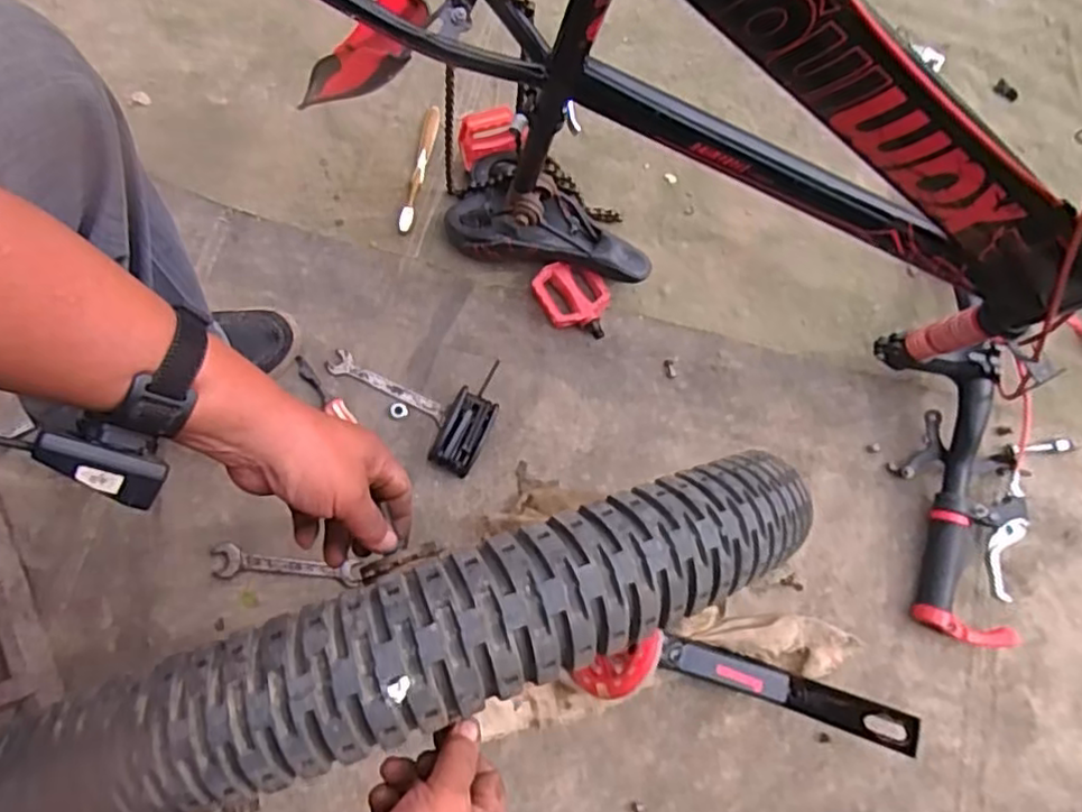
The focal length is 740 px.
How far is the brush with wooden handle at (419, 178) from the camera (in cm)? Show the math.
Endpoints: (436, 106), (400, 234)
True span ≈ 15.8 cm
Span in pixels = √((436 − 400)² + (234 − 106)²) = 133 px
Depth = focal length × true span / span in pixels = 740 × 15.8 / 133 = 87.9 cm
